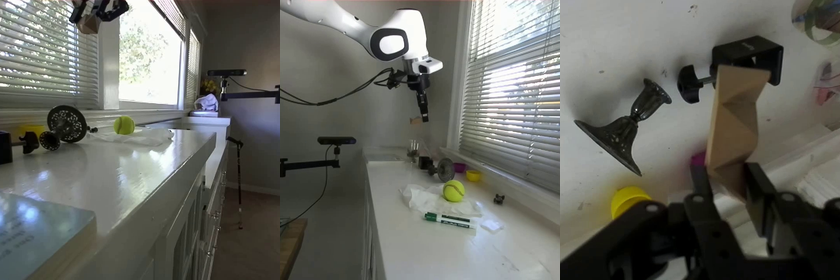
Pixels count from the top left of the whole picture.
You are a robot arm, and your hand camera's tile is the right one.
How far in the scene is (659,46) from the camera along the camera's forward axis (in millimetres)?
366

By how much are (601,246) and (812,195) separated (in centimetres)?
46.2

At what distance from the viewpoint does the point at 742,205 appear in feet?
1.564

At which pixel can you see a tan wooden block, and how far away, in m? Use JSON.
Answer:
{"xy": [734, 122], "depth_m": 0.159}

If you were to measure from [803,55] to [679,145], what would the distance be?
0.220m

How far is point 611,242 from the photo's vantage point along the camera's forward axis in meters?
0.098

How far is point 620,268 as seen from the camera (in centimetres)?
9.4

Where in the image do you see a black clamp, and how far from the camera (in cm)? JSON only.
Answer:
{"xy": [748, 52], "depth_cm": 38.1}

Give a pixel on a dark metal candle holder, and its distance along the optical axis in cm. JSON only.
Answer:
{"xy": [622, 133], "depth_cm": 34.6}

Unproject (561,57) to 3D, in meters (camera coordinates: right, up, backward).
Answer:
(-0.143, 0.085, -0.320)

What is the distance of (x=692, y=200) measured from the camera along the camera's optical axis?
126mm

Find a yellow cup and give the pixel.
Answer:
(626, 199)

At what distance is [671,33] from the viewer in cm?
36.5

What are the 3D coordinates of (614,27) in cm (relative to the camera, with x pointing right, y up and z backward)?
(-9.0, 11.8, -33.0)

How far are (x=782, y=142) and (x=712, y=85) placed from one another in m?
0.203

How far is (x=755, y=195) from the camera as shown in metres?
0.149

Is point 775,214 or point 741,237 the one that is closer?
point 775,214

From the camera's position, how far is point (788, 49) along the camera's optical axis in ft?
1.510

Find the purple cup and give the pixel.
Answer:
(698, 159)

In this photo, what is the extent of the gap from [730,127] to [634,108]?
22.5 cm

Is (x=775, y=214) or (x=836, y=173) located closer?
(x=775, y=214)

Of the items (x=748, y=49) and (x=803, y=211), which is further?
(x=748, y=49)
